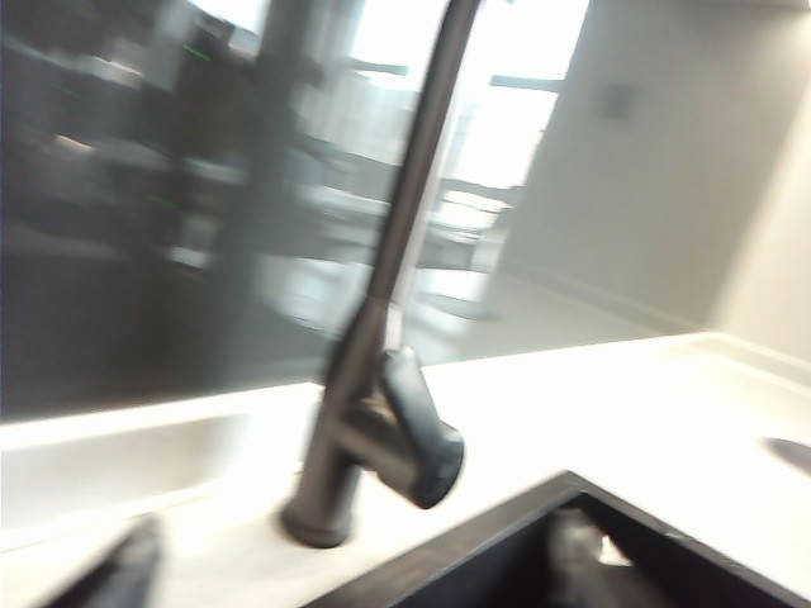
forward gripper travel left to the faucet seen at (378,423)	6.4 in.
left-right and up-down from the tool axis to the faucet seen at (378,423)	Left by 0.5 in and down by 4.5 in.
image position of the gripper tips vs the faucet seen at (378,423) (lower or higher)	Lower.
